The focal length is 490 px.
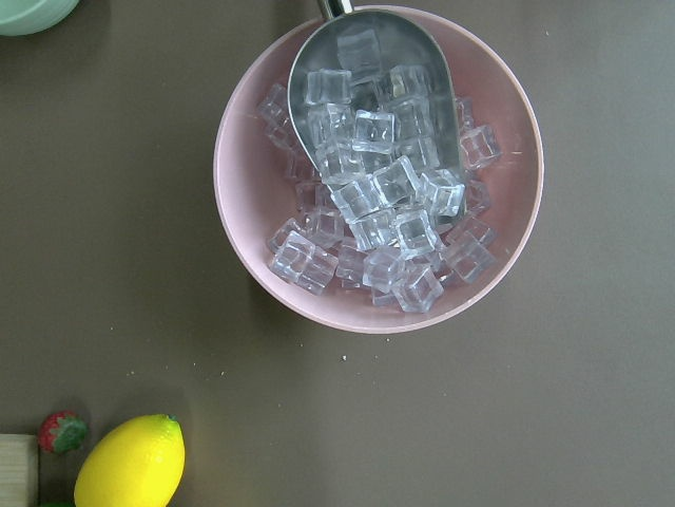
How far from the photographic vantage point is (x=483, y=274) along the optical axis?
1.011 feet

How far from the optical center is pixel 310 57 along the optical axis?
0.292 m

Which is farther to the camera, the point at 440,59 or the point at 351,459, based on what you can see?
the point at 351,459

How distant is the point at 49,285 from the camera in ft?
1.307

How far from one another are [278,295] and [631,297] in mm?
281

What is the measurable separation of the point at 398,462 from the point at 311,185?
0.745 ft

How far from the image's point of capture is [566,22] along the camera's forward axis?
0.390 metres

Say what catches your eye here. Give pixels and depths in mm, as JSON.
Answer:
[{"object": "metal scoop", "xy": [316, 52], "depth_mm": 292}]

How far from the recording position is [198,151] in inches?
15.64

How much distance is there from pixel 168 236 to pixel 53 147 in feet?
0.398

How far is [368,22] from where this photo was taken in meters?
0.288

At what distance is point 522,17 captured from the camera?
39.1cm

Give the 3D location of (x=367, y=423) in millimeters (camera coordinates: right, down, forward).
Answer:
(23, 136, 388)

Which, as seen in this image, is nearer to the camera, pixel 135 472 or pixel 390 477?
pixel 135 472

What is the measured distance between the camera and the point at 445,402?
38.6 centimetres

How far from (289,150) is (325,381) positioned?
0.183 metres

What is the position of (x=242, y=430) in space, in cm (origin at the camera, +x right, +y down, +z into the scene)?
(-7.8, 14.3, 39.1)
